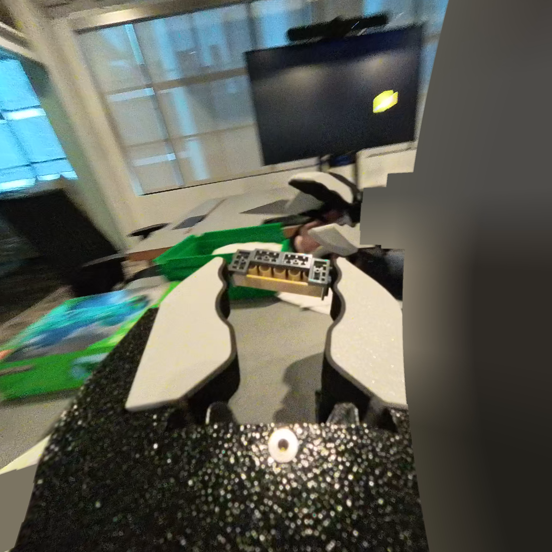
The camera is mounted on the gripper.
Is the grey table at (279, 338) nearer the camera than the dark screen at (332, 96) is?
Yes.
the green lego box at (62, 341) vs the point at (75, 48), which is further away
The point at (75, 48).
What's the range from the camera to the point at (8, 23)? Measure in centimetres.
265.1 centimetres.
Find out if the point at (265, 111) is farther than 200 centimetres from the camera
Yes.
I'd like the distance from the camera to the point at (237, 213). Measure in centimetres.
122.6 centimetres.
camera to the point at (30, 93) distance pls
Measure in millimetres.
3402 millimetres.
